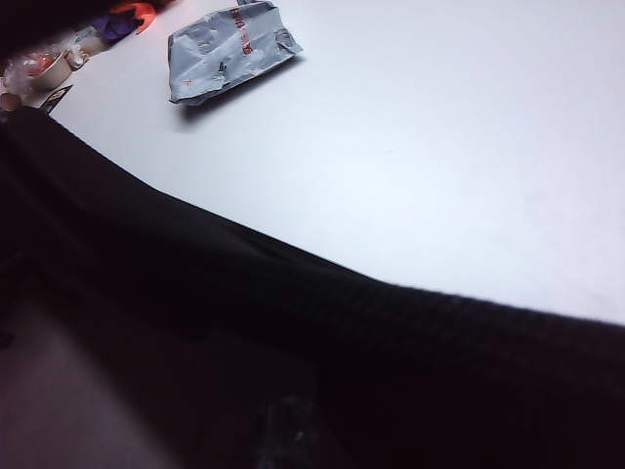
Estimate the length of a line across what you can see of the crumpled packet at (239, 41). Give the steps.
True size ~ 20.3 cm
Edge pixels: (169, 75), (281, 22)
Size in pixels = sqrt((281 - 169)**2 + (75 - 22)**2) = 124 px
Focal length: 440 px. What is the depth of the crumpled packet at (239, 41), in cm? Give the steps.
Depth = focal length * true size / size in pixels = 440 * 20.3 / 124 = 72.0 cm
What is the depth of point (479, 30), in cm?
51.8
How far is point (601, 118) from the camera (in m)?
0.371
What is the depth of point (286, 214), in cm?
47.1
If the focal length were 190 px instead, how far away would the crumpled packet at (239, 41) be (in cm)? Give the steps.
Depth = focal length * true size / size in pixels = 190 * 20.3 / 124 = 31.1 cm
